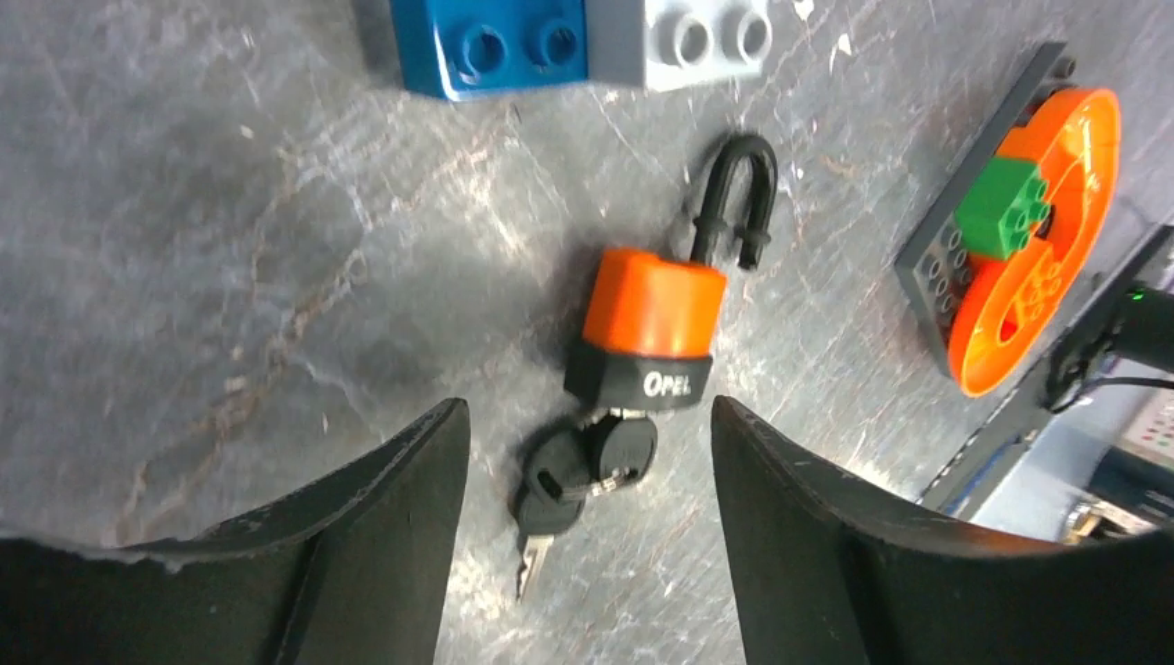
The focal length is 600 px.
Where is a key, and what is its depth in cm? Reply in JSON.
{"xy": [548, 518], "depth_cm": 18.7}
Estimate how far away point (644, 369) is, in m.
0.16
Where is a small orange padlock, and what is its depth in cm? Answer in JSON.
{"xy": [641, 360], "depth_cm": 15.9}
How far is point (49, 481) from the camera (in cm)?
11.1
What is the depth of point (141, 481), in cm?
12.1
